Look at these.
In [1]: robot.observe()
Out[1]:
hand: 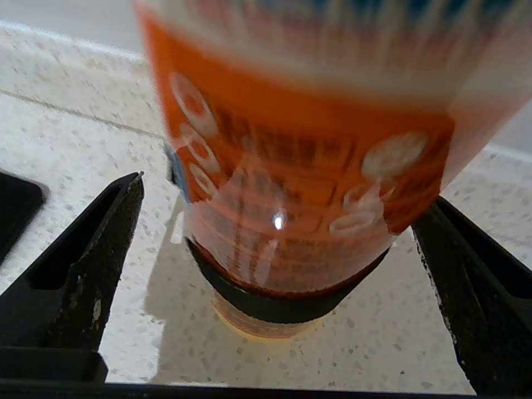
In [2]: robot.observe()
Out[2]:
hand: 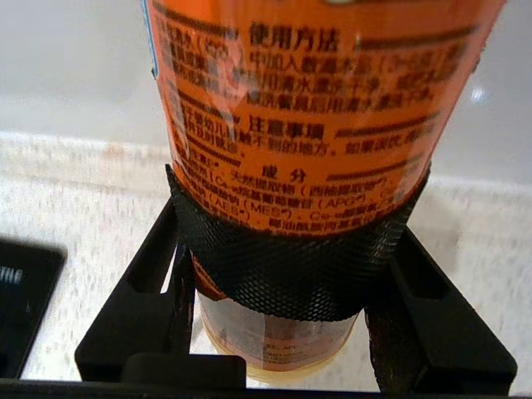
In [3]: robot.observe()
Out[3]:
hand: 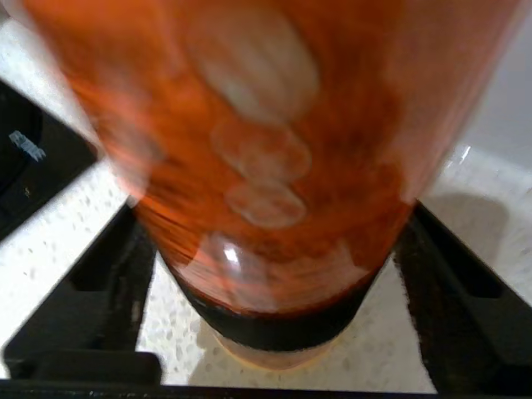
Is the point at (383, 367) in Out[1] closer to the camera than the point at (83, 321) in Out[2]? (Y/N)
Y.

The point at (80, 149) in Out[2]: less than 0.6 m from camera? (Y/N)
Y.

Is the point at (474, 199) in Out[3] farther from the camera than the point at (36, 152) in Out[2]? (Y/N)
N.

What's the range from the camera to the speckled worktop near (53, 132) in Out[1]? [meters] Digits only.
0.205

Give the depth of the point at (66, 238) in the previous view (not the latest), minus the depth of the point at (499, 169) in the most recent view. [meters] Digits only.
0.100

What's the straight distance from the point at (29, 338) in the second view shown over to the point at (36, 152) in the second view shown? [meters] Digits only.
0.134

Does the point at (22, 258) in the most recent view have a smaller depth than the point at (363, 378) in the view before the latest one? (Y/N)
Y.

